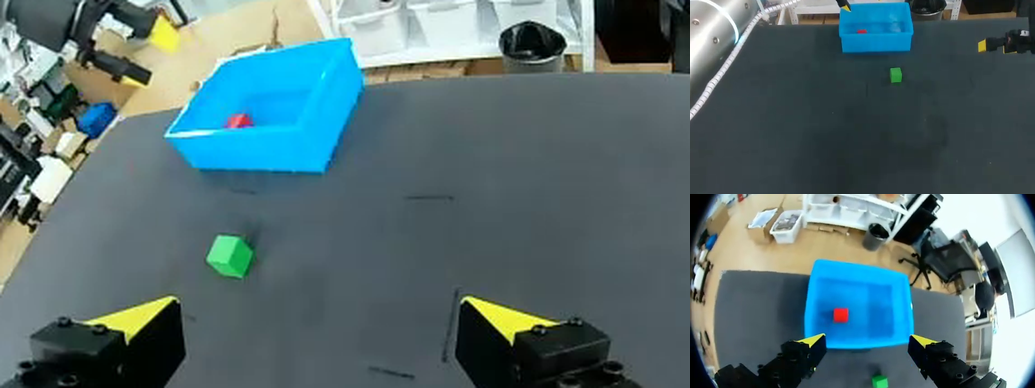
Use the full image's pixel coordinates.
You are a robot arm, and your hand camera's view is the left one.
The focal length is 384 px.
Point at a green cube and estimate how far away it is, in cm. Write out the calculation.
Pixel: (232, 257)
Endpoints: (210, 245), (251, 266)
Size in the image = √((251 - 210)² + (266 - 245)²) = 46 px
Real size ≈ 4.5 cm
Depth = focal length × real size / size in the image = 384 × 4.5 / 46 = 37.6 cm
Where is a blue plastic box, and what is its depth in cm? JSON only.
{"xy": [264, 143], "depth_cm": 40.7}
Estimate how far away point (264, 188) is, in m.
0.44
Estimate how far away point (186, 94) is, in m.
2.35
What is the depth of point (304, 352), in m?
0.28
